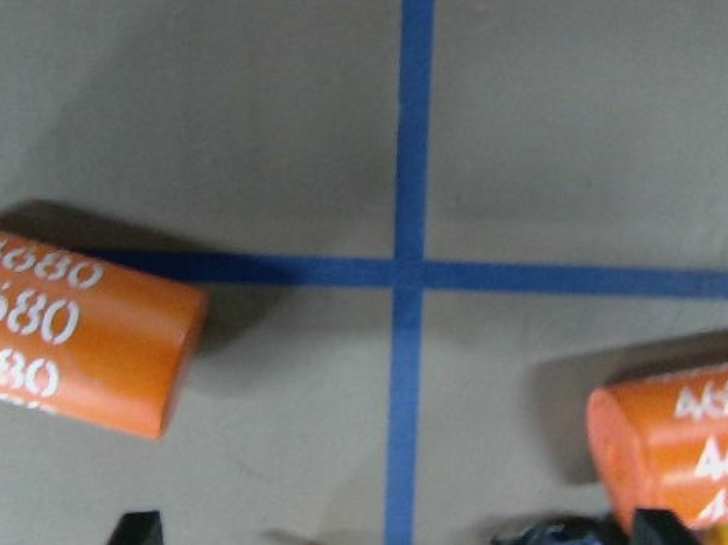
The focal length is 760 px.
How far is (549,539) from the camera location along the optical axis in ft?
0.851

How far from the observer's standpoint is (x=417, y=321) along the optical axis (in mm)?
252

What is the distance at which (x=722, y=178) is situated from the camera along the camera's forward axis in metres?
0.249

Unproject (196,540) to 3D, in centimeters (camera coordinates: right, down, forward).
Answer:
(-5.7, 9.2, 26.2)

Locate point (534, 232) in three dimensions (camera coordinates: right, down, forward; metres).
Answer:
(0.055, -0.013, 0.249)

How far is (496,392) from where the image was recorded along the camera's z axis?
0.848ft

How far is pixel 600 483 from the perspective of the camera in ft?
0.877

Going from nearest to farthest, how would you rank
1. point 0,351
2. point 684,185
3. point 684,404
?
point 0,351
point 684,404
point 684,185

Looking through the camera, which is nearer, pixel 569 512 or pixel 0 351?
pixel 0 351

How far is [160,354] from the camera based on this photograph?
20.8 centimetres

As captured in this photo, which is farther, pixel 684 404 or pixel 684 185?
pixel 684 185

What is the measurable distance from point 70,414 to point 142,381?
2.6 centimetres

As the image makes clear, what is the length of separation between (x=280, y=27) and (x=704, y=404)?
16.9cm

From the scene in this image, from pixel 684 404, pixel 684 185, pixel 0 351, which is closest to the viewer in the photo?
pixel 0 351

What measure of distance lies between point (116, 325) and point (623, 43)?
175 millimetres

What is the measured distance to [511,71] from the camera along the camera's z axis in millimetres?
239

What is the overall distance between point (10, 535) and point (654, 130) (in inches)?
9.92

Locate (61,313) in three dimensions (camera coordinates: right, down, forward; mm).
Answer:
(-82, 11, 205)

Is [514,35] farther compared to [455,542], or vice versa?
[455,542]

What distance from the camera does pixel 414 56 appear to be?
236mm

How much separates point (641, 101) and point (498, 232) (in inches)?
2.42

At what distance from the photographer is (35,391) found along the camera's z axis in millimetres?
207

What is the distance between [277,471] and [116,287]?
0.290 ft
